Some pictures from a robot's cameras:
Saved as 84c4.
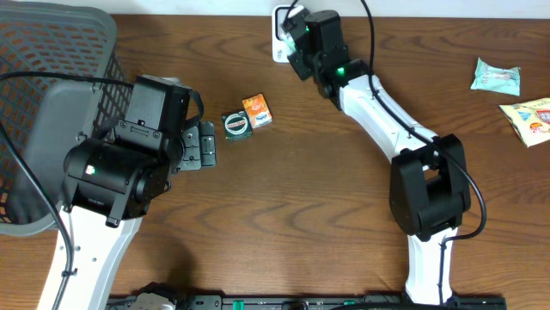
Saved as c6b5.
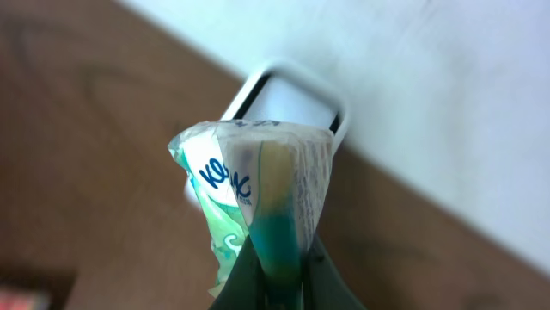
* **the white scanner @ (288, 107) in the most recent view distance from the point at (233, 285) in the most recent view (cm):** 16.8
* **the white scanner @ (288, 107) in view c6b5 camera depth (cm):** 21.6
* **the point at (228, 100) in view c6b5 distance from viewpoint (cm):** 30.3
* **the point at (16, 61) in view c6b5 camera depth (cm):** 25.4
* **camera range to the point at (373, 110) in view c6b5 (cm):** 27.6
